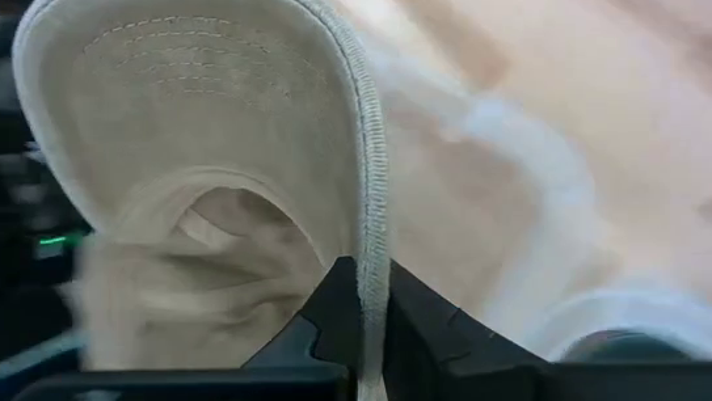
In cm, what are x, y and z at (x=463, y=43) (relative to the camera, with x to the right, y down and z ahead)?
(7.1, -10.4, 28.9)

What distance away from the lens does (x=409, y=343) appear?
7.7cm

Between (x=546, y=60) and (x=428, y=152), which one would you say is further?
(x=428, y=152)

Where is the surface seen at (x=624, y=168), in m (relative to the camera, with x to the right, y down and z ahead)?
(0.152, -0.018, 0.249)

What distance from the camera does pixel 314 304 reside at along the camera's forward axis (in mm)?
78

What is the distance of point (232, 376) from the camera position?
0.113ft

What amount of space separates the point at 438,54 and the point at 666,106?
0.135m

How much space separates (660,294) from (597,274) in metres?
0.031

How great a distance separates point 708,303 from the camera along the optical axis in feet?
0.770

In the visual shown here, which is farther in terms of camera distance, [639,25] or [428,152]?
[428,152]

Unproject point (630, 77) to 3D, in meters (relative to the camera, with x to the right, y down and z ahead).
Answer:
(0.151, -0.067, 0.243)

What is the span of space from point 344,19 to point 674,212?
254 mm

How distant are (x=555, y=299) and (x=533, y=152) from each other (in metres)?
0.094

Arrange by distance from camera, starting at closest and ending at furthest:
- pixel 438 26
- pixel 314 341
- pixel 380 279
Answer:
pixel 314 341 < pixel 380 279 < pixel 438 26

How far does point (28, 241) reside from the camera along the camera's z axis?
54.3 centimetres

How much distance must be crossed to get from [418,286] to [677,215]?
21.9cm

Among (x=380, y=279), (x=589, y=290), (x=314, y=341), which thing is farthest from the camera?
(x=589, y=290)

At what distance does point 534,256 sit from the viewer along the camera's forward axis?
279 millimetres

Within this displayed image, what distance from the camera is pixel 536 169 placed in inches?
10.75

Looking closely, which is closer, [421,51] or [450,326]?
[450,326]

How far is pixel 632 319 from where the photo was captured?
25.3 centimetres

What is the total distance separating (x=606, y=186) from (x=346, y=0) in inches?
8.86

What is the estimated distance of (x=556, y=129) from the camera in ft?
0.870
